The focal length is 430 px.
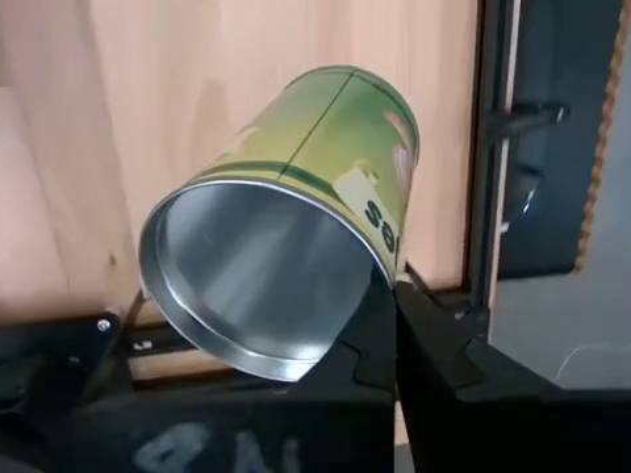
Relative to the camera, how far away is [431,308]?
0.09m

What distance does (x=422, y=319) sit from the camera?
8.1cm

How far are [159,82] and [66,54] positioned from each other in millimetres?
82

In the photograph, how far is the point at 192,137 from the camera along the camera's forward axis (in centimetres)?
27.9

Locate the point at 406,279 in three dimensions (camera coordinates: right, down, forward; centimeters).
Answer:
(8.2, 3.8, 37.3)

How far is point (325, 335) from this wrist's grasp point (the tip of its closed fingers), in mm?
28

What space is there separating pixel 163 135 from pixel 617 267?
1.68 m

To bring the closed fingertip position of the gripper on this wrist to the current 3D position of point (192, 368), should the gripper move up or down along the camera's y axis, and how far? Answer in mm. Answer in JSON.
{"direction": "down", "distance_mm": 94}

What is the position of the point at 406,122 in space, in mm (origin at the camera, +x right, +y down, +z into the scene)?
(34, -41, 153)

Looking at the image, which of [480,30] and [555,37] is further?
[555,37]

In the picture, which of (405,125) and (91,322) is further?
(91,322)

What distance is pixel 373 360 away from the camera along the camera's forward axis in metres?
0.07

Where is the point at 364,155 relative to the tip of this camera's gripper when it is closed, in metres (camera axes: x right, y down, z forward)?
(-0.006, -0.039, 0.003)

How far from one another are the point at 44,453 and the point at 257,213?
4.03 inches

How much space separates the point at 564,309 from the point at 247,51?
1595 mm

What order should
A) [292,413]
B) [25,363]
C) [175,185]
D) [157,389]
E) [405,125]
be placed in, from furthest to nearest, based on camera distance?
1. [157,389]
2. [25,363]
3. [175,185]
4. [405,125]
5. [292,413]

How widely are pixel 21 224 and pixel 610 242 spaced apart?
65.16 inches

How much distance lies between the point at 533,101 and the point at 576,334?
1.53 metres

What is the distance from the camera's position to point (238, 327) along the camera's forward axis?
132 mm

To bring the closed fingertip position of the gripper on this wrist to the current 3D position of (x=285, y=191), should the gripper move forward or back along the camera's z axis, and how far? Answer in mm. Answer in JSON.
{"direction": "back", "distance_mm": 18}

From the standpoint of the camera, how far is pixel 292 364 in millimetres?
128

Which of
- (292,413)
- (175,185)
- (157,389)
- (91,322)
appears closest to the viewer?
(292,413)

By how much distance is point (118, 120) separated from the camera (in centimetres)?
27.1

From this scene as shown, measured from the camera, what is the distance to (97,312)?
1.167 feet

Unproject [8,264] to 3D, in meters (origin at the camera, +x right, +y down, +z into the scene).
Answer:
(-0.229, 0.021, 0.335)

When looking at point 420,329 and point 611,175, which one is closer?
point 420,329

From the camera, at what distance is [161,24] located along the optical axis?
0.842 feet
